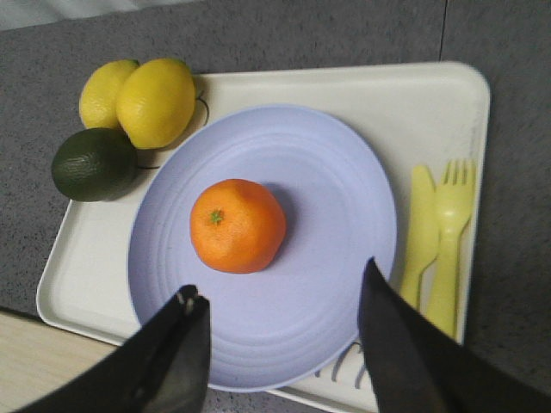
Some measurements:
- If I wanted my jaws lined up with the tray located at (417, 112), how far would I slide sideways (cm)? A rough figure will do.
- right by 11 cm
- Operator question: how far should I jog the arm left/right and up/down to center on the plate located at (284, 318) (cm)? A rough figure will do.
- right by 0 cm, then down by 13 cm
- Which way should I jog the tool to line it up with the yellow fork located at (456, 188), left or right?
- right
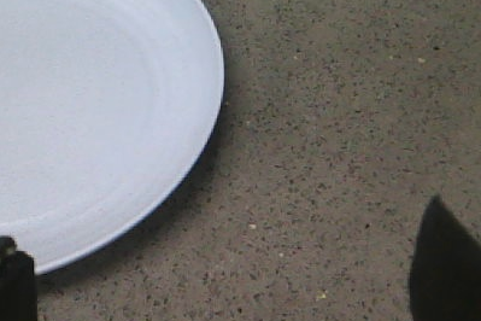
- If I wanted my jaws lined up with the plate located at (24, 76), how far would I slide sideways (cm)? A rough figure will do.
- left by 11 cm
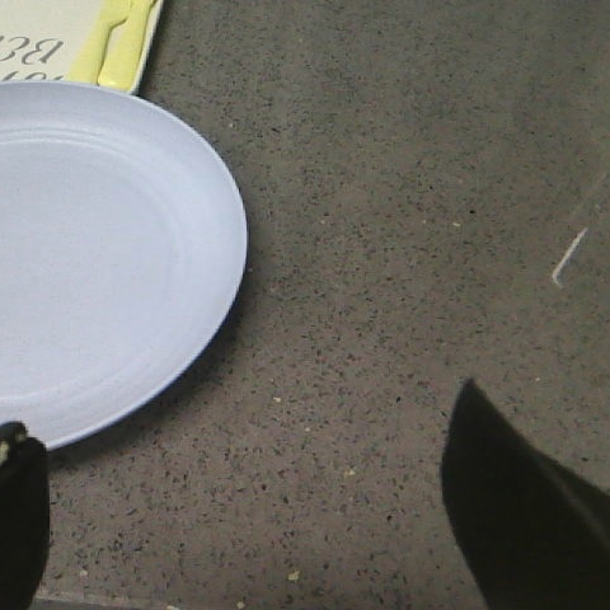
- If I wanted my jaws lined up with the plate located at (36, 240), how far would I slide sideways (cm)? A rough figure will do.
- left by 10 cm
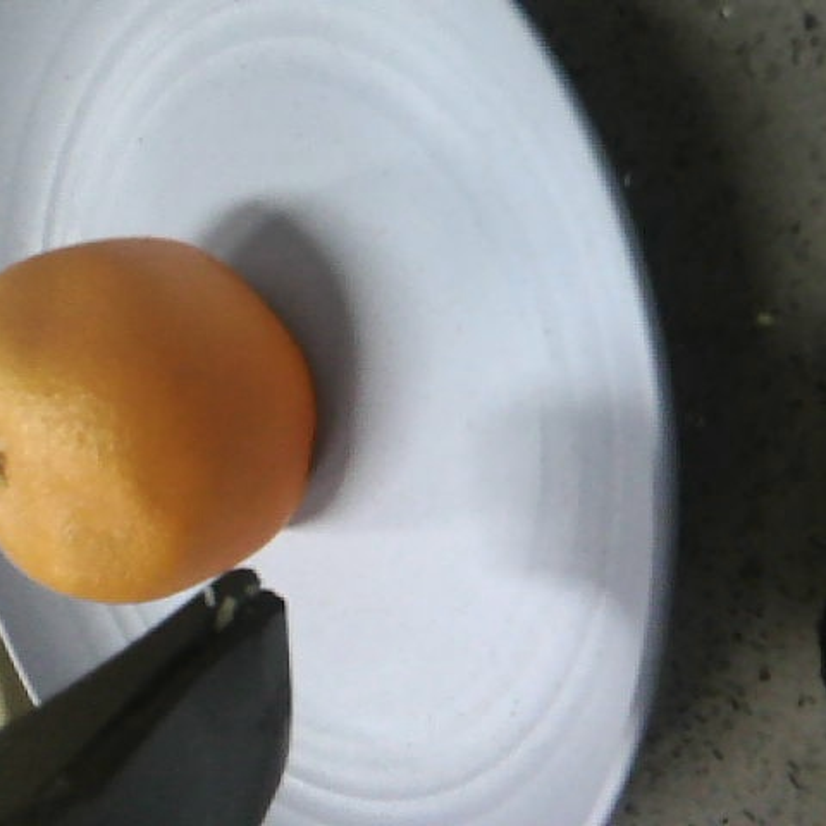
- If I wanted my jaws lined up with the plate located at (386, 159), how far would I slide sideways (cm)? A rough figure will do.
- left by 3 cm
